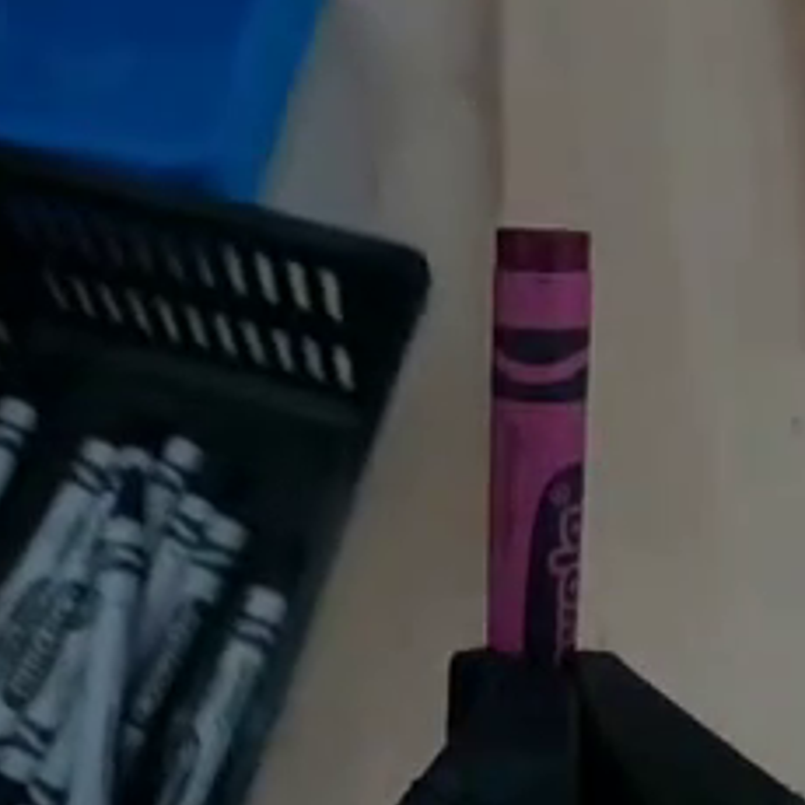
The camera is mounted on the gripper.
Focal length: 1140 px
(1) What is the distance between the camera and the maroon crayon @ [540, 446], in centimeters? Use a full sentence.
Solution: The distance between the lens and the maroon crayon @ [540, 446] is 10.1cm.
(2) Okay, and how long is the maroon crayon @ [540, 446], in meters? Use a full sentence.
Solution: The longest side of the maroon crayon @ [540, 446] is approximately 0.038m.
